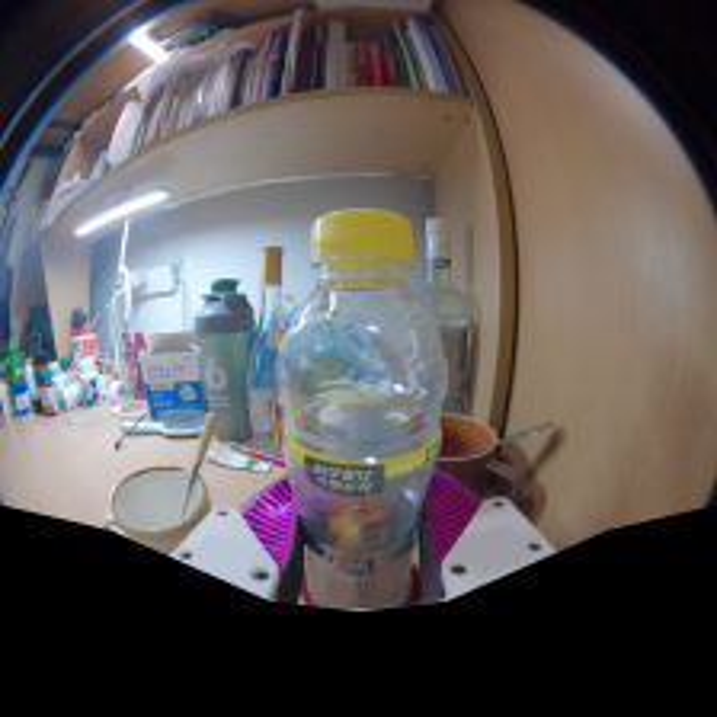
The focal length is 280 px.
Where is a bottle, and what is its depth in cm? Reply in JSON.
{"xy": [363, 372], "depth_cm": 7.5}
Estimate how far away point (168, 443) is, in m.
0.35
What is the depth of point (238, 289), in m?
0.62
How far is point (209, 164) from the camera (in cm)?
33.6
